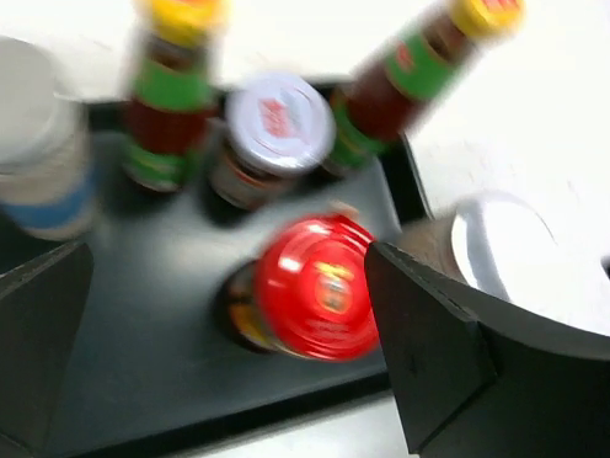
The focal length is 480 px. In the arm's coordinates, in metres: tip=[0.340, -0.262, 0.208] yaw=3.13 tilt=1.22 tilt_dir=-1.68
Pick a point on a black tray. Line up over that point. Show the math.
Black tray: pixel (153, 341)
Where the gripper would land: (167, 313)
Error right in the image ≈ -0.009 m
Error up in the image ≈ -0.018 m
Image right, in the arm's axes = (cos(yaw), sin(yaw)) = (cos(3.13), sin(3.13)) = (-1.000, 0.012)
Image up, in the arm's axes = (-sin(yaw), cos(yaw)) = (-0.012, -1.000)
Move = error right * image right + error up * image up = -0.009 * (-1.000, 0.012) + (-0.018) * (-0.012, -1.000) = (0.009, 0.018) m
Target = tip + move = (0.340, -0.262) + (0.009, 0.018) = (0.349, -0.244) m
Distance to move = sqrt(0.009^2 + 0.018^2) = 0.02012 m
Lined up to begin with (within 0.02 m)? 0.02012 >= 0.02, so no
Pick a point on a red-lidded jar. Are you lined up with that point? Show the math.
Red-lidded jar: pixel (315, 287)
Where the gripper would land: (167, 313)
Error right in the image ≈ 0.053 m
Error up in the image ≈ 0.000 m
Image right, in the arm's axes = (cos(yaw), sin(yaw)) = (cos(3.13), sin(3.13)) = (-1.000, 0.012)
Image up, in the arm's axes = (-sin(yaw), cos(yaw)) = (-0.012, -1.000)
Move = error right * image right + error up * image up = 0.053 * (-1.000, 0.012) + 0.000 * (-0.012, -1.000) = (-0.053, 0.001) m
Target = tip + move = (0.340, -0.262) + (-0.053, 0.001) = (0.287, -0.261) m
Distance to move = sqrt((-0.053)^2 + 0.001^2) = 0.053 m
Lined up (within 0.02 m)? 0.053 >= 0.02, so no
